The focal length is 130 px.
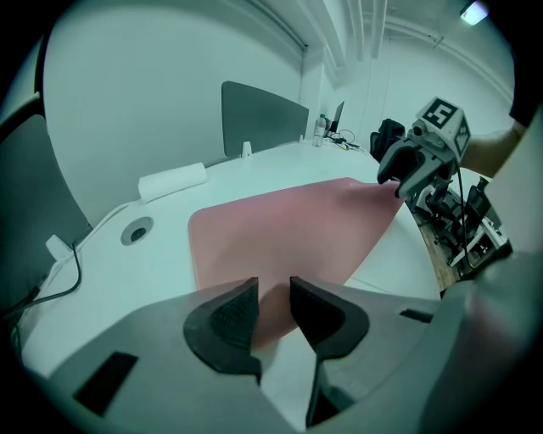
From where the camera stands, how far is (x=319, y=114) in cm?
116.3

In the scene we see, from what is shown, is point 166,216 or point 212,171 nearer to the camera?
point 166,216

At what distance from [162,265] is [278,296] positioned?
14.4cm

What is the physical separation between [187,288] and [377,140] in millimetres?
2036

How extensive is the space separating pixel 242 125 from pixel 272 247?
17.04 inches

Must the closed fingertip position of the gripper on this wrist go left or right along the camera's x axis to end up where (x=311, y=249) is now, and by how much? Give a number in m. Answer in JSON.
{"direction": "right", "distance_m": 0.038}

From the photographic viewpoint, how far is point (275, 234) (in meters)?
0.16

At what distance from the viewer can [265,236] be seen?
155mm

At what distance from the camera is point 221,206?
21.8 centimetres

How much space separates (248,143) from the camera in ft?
1.44

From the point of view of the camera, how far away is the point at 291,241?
0.500 feet

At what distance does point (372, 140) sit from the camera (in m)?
1.31

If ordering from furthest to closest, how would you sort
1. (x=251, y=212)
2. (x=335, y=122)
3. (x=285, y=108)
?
(x=335, y=122) → (x=285, y=108) → (x=251, y=212)

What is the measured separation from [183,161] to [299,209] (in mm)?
585

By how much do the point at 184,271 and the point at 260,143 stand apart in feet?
1.78

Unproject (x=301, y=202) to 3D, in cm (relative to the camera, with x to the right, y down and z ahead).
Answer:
(4.9, -2.2, 21.4)

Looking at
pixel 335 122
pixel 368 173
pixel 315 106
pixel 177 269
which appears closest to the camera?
pixel 177 269

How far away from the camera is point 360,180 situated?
0.37 meters

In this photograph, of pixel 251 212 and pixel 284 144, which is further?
pixel 284 144

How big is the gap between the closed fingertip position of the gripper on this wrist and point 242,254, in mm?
52

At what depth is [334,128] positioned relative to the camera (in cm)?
125.1

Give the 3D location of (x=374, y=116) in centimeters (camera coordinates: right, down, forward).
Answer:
(163.1, -159.1, 142.6)

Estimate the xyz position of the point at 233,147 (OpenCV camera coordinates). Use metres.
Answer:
(-0.134, -0.234, 0.399)

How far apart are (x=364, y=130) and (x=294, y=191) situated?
2451 millimetres

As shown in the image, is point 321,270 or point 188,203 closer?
point 321,270

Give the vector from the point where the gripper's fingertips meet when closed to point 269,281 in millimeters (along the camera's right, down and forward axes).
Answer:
(-12, 15, 12)

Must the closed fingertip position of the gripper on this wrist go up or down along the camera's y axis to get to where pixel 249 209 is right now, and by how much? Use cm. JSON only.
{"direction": "up", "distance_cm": 6.2}
